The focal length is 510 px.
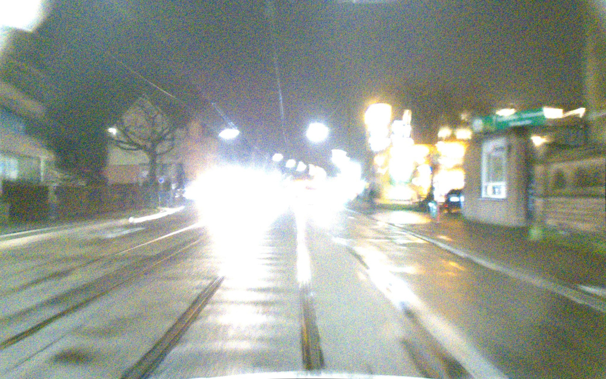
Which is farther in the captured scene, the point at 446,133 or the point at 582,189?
the point at 446,133

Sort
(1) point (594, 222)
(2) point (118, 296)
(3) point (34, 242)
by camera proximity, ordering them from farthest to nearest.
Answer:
(3) point (34, 242) → (1) point (594, 222) → (2) point (118, 296)

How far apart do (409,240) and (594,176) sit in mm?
6081

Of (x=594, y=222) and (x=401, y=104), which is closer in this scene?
(x=594, y=222)

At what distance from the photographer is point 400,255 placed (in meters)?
12.3

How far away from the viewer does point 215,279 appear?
8.78m

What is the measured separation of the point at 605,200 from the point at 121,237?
47.3ft

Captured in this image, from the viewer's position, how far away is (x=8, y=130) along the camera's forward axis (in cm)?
3789

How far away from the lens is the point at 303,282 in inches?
337

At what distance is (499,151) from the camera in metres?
18.4

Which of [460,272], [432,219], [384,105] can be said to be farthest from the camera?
[384,105]

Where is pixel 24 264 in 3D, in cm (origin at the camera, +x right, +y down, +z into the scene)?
(-617, 161, 1109)

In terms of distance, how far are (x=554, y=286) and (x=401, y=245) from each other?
6575mm

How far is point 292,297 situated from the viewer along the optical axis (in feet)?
24.4

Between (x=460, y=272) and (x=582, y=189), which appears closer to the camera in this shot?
(x=460, y=272)

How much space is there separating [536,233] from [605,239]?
9.41 feet

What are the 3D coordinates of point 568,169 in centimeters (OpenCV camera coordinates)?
(648, -40, 1266)

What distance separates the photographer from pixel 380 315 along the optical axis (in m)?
6.41

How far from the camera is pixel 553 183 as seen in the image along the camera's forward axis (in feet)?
44.1

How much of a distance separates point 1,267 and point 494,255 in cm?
1088

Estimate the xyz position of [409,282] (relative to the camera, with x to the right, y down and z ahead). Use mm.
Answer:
(1753, 1568, 8773)

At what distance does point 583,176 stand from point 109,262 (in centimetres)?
1117

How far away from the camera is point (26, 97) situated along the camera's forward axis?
4013cm
